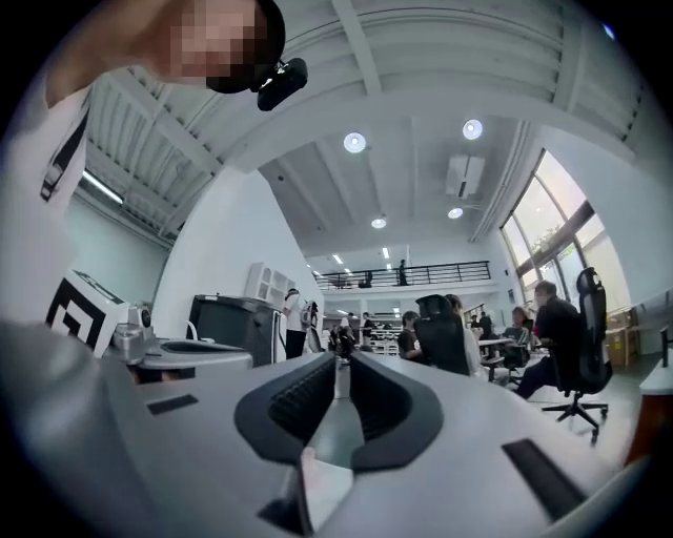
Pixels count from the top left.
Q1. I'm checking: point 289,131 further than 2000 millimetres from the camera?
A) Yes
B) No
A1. B)

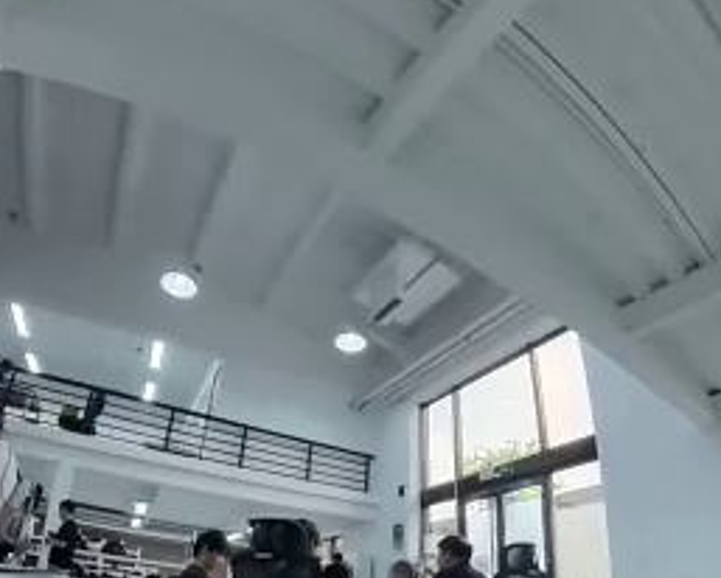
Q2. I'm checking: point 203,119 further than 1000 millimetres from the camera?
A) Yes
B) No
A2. A)

